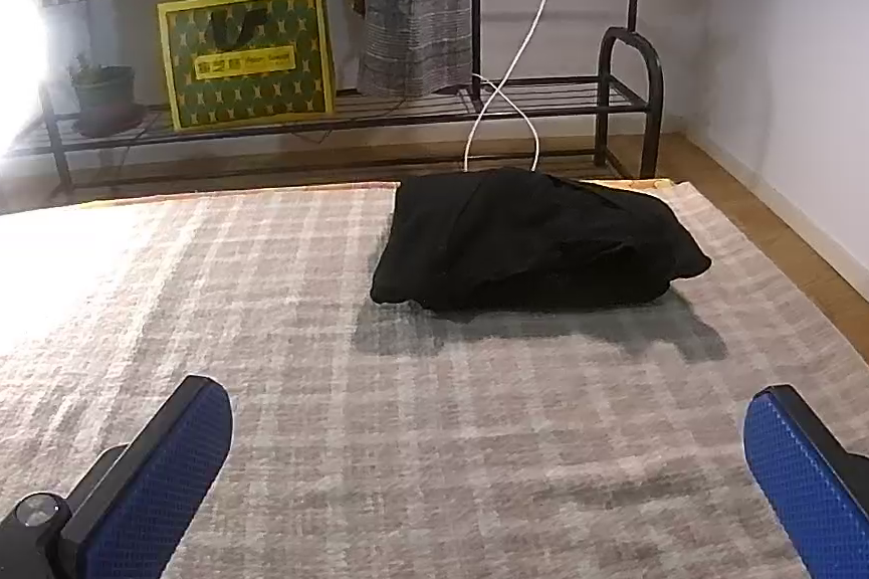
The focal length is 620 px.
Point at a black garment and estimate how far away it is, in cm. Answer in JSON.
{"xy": [535, 241], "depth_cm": 53.7}
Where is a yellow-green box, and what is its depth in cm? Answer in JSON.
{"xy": [246, 50], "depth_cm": 111.3}
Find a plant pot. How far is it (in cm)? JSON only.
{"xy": [103, 98], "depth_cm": 116.3}
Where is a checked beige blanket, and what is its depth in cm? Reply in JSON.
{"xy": [279, 357], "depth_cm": 46.2}
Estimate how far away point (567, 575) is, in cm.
30.6
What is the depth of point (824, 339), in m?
0.47
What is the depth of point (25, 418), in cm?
37.3
